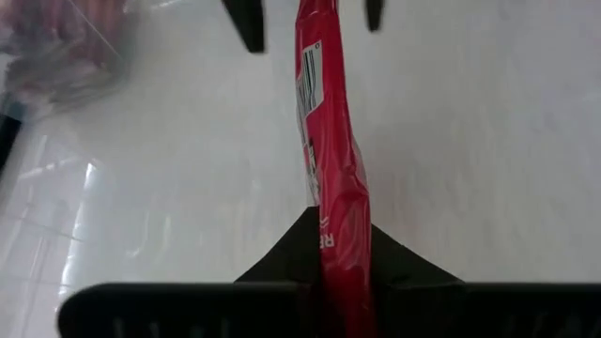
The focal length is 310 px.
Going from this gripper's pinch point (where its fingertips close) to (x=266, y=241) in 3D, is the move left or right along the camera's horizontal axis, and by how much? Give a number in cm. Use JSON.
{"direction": "left", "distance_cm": 3.5}

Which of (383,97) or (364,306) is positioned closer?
(364,306)

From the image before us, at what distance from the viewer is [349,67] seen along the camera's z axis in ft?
0.820

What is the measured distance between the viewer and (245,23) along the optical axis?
0.334 ft

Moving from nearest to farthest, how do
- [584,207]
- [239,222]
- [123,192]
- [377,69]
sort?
[584,207], [239,222], [377,69], [123,192]

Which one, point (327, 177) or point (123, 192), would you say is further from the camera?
point (123, 192)

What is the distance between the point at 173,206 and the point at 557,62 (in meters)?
0.293

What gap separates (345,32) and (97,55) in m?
0.255

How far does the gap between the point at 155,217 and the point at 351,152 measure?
8.48 inches

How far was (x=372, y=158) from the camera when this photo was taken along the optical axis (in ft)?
0.685

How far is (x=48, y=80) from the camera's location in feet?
1.027

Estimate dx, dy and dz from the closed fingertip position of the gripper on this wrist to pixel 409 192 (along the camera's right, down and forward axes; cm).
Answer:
(5.7, -0.7, 8.2)

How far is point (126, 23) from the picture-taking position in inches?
14.55

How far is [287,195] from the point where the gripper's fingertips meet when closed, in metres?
0.108

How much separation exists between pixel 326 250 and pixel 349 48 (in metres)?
0.229

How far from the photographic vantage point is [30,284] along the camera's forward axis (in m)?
0.252

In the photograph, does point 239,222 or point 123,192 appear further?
point 123,192

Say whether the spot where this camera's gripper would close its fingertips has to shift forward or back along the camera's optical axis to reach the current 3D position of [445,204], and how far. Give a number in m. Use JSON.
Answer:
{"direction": "forward", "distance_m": 0.072}

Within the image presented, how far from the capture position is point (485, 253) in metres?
0.164

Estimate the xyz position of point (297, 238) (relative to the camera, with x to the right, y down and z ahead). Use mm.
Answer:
(-2, 17, 79)

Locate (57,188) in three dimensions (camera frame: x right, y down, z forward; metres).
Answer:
(-0.240, 0.016, 0.295)

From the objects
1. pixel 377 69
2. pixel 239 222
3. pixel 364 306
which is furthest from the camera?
pixel 377 69

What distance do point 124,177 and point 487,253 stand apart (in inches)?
11.28

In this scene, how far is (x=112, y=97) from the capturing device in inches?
13.12

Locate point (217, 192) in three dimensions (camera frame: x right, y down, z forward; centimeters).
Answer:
(-6.6, 1.6, 23.6)

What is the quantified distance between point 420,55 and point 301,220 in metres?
0.196

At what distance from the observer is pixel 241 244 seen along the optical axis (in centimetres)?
21.1
